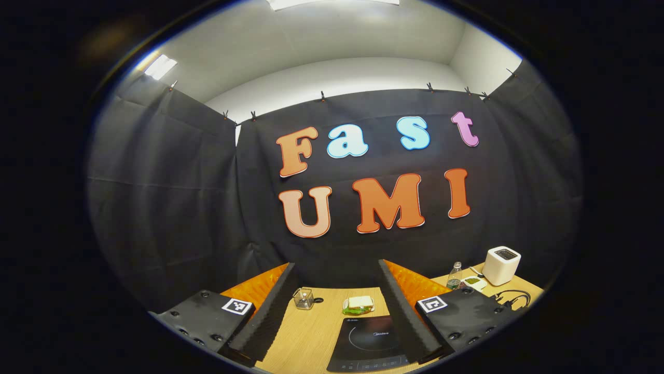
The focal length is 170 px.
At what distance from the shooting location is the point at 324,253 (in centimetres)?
81.2

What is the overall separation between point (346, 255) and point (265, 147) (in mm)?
847

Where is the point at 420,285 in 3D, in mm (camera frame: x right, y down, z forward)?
(64, 79, 87)

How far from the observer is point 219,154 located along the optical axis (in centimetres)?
82.8

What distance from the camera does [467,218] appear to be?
64.6 cm

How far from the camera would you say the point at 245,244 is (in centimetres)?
84.0

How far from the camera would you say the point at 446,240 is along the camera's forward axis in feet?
2.18

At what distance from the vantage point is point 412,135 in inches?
29.66

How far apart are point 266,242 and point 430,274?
3.150 ft

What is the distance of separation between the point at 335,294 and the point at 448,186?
862mm

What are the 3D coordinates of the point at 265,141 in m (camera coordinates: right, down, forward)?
(-0.417, -0.341, 0.955)

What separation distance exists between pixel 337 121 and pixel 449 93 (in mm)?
834

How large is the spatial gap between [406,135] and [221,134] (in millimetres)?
1125

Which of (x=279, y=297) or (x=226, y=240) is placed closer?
(x=279, y=297)

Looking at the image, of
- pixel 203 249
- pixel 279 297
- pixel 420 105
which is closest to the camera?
pixel 279 297

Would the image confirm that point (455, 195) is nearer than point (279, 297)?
No

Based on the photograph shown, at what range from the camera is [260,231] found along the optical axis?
0.91 m

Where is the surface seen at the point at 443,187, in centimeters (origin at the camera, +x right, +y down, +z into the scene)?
(56.3, -0.4, 69.7)

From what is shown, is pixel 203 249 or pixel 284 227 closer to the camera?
pixel 203 249

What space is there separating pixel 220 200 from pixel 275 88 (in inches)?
64.55

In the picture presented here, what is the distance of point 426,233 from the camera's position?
0.70m

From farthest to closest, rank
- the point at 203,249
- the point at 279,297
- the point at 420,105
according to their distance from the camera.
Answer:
the point at 420,105 → the point at 203,249 → the point at 279,297

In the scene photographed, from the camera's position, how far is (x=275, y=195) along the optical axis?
2.960ft
